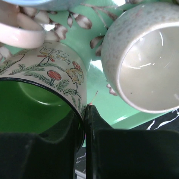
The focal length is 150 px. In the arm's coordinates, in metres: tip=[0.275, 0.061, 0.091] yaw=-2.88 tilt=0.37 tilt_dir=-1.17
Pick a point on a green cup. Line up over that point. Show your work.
Green cup: at (16, 108)
Where the gripper would land: (83, 107)
Gap right in the picture: about -0.083 m
Gap up in the picture: about -0.018 m
Picture right, in the arm's axes = (cos(yaw), sin(yaw)) = (cos(-2.88), sin(-2.88)) = (-0.966, -0.259)
Picture up, in the arm's axes = (-sin(yaw), cos(yaw)) = (0.259, -0.966)
Move = gap right * picture right + gap up * picture up = -0.083 * (-0.966, -0.259) + (-0.018) * (0.259, -0.966) = (0.076, 0.039) m
Target = tip + move = (0.275, 0.061) + (0.076, 0.039) = (0.351, 0.100) m
Distance to move = sqrt(0.076^2 + 0.039^2) = 0.085 m
Already lined up (within 0.02 m)? 0.085 >= 0.02, so no
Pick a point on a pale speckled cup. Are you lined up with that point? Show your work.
Pale speckled cup: at (158, 59)
Where the gripper would land: (83, 107)
Gap right in the picture: about 0.092 m
Gap up in the picture: about 0.032 m
Picture right, in the arm's axes = (cos(yaw), sin(yaw)) = (cos(-2.88), sin(-2.88)) = (-0.966, -0.259)
Picture up, in the arm's axes = (-sin(yaw), cos(yaw)) = (0.259, -0.966)
Move = gap right * picture right + gap up * picture up = 0.092 * (-0.966, -0.259) + 0.032 * (0.259, -0.966) = (-0.081, -0.055) m
Target = tip + move = (0.275, 0.061) + (-0.081, -0.055) = (0.194, 0.006) m
Distance to move = sqrt((-0.081)^2 + (-0.055)^2) = 0.098 m
Lined up (within 0.02 m)? 0.098 >= 0.02, so no
